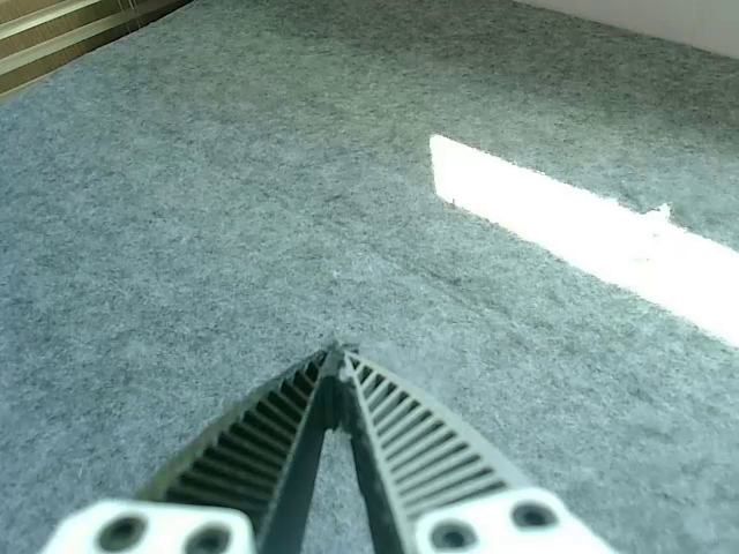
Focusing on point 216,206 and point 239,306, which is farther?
point 216,206

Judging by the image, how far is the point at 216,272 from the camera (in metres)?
0.27

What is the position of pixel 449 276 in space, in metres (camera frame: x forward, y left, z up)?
(0.261, -0.040, 0.001)

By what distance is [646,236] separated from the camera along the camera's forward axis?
0.27m

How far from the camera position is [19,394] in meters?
0.23

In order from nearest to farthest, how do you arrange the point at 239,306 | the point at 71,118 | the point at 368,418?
the point at 368,418
the point at 239,306
the point at 71,118

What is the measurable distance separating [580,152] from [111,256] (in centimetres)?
27.5

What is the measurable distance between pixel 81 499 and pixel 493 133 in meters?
0.29

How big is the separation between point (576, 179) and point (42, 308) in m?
0.29

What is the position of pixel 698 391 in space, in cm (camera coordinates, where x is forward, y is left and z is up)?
(21.8, -13.7, -4.8)

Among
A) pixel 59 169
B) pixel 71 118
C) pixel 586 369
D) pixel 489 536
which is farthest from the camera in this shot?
pixel 71 118

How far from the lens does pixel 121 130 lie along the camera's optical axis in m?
0.35

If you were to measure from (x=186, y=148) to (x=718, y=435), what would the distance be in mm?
321

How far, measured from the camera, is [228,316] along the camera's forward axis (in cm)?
25.1

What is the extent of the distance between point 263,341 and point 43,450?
0.10m

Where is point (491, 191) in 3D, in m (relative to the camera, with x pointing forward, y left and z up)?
(0.298, -0.070, 0.050)

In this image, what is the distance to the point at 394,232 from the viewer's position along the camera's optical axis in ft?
0.92

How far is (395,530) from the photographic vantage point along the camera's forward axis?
7.8cm

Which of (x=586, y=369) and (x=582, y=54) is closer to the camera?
(x=586, y=369)

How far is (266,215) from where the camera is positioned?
0.965ft

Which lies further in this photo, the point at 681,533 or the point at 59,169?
the point at 59,169

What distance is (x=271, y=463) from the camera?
91mm

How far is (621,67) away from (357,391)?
36.3cm
